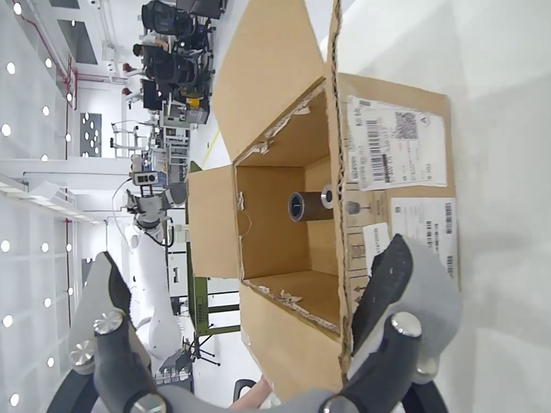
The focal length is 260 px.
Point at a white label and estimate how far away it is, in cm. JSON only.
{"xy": [400, 147], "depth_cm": 22.8}
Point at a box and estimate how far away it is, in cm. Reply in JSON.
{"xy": [284, 313], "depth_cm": 33.1}
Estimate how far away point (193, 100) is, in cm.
389.4
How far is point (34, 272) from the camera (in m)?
5.470
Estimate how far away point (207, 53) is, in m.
3.692
